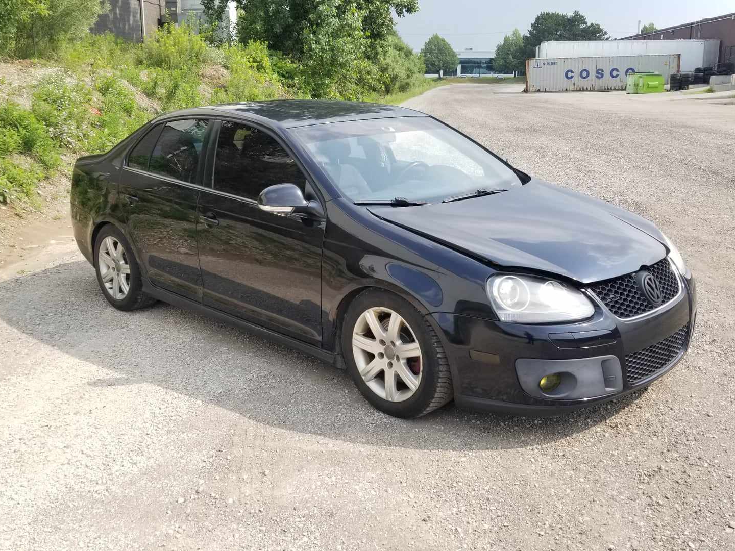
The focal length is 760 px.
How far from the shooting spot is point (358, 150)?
4686 millimetres

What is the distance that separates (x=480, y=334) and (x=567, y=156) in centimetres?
1123

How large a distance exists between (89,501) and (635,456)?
2507 mm

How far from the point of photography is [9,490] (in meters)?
3.52

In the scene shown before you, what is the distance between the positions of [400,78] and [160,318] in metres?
48.8

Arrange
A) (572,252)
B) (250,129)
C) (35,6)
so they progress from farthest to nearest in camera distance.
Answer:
1. (35,6)
2. (250,129)
3. (572,252)

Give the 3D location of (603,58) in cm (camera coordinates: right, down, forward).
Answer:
(2050, -1885, 6600)

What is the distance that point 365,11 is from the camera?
27196 millimetres

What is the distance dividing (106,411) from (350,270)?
159 cm

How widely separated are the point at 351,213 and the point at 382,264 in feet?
1.38

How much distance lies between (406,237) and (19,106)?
877cm

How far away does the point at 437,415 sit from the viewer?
13.4ft

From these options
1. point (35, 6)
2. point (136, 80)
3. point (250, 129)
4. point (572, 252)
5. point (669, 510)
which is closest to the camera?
point (669, 510)

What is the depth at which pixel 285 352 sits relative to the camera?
16.7 ft

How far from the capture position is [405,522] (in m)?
3.16

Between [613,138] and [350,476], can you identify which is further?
[613,138]

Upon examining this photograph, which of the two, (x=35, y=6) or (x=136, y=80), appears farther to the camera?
(x=136, y=80)

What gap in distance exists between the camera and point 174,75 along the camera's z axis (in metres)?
16.0

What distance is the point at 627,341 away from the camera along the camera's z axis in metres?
3.64

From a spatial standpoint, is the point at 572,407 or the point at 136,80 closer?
the point at 572,407

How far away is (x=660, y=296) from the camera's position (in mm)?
3884

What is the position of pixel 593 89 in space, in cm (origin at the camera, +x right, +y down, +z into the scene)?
(1966, -1615, 6589)

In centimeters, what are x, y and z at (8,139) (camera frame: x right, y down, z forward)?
(-461, -176, 993)
